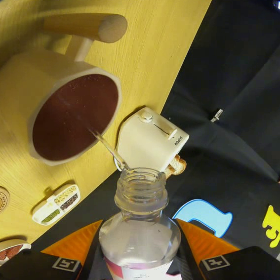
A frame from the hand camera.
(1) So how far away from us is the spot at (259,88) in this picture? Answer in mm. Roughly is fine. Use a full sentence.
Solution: Looking through the camera, the spot at (259,88) is about 591 mm away.
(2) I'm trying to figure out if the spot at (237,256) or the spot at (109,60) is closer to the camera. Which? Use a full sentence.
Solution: Between the spot at (109,60) and the spot at (237,256), the nearer to the camera turns out to be the spot at (237,256).
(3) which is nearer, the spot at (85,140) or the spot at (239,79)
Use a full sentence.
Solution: Weighing the spot at (85,140) against the spot at (239,79) for camera distance, the nearer is the spot at (85,140).
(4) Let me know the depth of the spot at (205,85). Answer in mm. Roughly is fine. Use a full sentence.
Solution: The range from the camera to the spot at (205,85) is 775 mm.
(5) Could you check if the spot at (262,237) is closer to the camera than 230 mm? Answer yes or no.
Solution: No.
